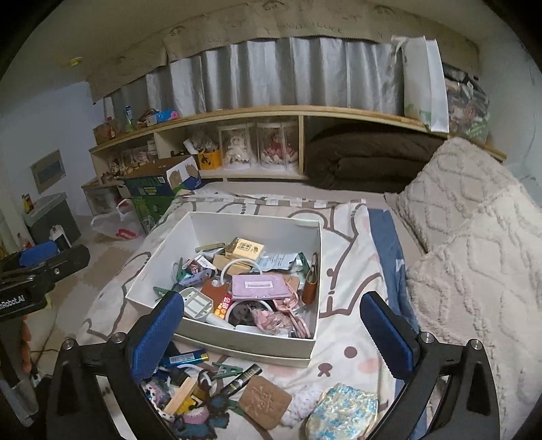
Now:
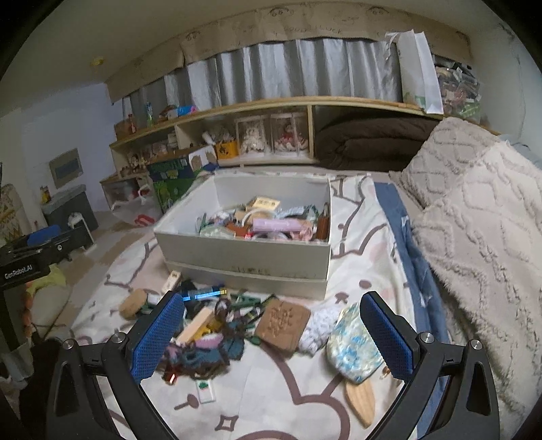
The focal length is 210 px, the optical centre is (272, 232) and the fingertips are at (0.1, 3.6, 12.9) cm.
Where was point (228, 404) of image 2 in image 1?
out of view
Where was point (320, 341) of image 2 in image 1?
[301, 418]
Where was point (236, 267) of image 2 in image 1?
[216, 343]
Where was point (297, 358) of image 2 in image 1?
[279, 428]
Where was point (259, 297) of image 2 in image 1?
[242, 366]
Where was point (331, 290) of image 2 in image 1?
[316, 357]
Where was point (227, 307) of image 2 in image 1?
[210, 380]
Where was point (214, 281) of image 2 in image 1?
[195, 345]
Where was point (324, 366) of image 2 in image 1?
[303, 436]
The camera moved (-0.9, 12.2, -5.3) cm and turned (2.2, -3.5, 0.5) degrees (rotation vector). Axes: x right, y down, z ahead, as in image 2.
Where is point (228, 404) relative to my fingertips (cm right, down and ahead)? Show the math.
Match in image 1: out of view, so can't triangulate
Estimated depth ≈ 19.1 cm
Right of the camera ≈ -5.5 cm
Down from the camera ≈ 21.2 cm
From the fingertips = (right, down, depth) - fingertips = (-5.5, 21.2, 19.1) - (0.1, 3.6, 12.9) = (-5.6, 17.6, 6.2) cm
Is that point where the fingertips would close? no
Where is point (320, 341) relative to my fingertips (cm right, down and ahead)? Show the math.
Match in image 1: (301, 418)
Lens distortion: too large to triangulate
Estimated depth ≈ 24.0 cm
Right of the camera ≈ 6.2 cm
Down from the camera ≈ 14.0 cm
From the fingertips = (right, down, depth) - fingertips = (6.2, 14.0, 24.0) - (0.1, 3.6, 12.9) = (6.1, 10.4, 11.1) cm
Is that point where the fingertips would close? no
